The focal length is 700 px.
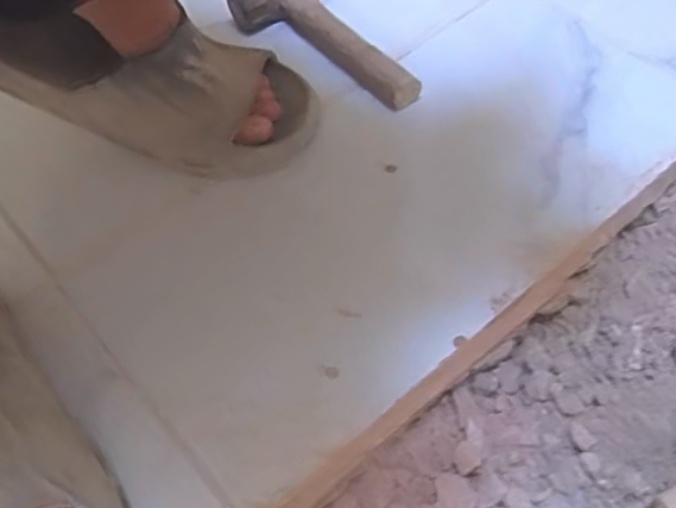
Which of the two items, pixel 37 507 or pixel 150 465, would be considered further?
pixel 150 465

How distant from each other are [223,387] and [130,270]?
5.58 inches

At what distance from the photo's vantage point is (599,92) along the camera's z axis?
0.600 m

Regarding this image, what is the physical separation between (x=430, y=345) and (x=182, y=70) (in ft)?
0.927

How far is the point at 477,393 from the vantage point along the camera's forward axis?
50.8 centimetres

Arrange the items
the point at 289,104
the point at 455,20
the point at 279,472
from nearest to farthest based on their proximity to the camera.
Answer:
the point at 279,472, the point at 289,104, the point at 455,20

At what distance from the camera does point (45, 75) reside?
58.2cm

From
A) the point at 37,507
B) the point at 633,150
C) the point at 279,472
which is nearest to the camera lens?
the point at 37,507

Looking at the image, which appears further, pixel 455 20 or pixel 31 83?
pixel 455 20

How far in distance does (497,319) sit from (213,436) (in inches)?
8.23

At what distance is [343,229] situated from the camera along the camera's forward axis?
567 millimetres

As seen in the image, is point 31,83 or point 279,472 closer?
point 279,472

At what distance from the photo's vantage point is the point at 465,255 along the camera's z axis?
1.704 ft

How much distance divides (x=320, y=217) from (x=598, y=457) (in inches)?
11.07

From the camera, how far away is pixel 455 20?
685 millimetres

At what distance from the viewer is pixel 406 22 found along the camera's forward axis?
2.281 ft

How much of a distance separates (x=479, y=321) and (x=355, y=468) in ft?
0.437

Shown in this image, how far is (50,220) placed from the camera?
596 millimetres

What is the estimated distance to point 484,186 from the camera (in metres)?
0.559

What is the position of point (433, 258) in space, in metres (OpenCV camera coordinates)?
(0.072, 0.004, 0.526)

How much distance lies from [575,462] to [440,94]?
1.118ft

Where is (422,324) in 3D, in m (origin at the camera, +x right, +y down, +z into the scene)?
(0.060, 0.050, 0.487)

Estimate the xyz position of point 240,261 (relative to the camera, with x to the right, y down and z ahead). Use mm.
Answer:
(-75, 7, 558)
